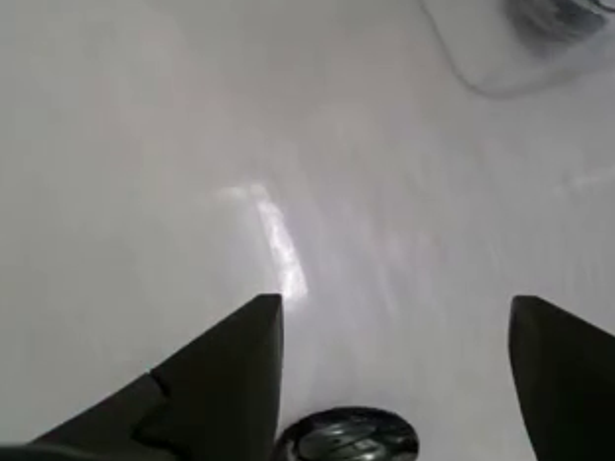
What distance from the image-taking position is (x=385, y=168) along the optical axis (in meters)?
0.327

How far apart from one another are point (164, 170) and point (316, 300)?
9.4 cm

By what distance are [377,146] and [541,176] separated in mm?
94

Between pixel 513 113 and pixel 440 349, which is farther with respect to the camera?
pixel 513 113

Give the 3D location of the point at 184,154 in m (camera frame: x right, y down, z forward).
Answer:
(-0.058, -0.036, 0.308)

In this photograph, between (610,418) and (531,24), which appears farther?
(531,24)

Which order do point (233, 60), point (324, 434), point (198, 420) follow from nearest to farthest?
1. point (198, 420)
2. point (324, 434)
3. point (233, 60)

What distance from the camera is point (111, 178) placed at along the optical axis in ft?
0.976

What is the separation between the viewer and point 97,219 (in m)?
0.291

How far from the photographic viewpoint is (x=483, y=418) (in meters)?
0.302

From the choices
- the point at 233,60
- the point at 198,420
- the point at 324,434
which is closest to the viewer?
the point at 198,420

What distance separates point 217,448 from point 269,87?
0.274 m

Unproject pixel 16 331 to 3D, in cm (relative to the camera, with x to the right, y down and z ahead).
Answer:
(-12.1, 4.2, 27.2)

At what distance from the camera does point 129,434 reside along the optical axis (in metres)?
0.063

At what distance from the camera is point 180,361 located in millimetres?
80

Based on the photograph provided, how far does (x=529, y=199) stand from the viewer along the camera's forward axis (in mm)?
339

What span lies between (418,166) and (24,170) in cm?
18.9

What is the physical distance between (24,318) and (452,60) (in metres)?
0.252

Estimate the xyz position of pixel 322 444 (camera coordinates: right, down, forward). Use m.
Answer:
(0.006, 0.089, 0.271)

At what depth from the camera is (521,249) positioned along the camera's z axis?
331 mm

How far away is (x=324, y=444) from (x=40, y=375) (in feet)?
0.396

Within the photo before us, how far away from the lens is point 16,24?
1.010 feet

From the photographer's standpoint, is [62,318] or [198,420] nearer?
[198,420]
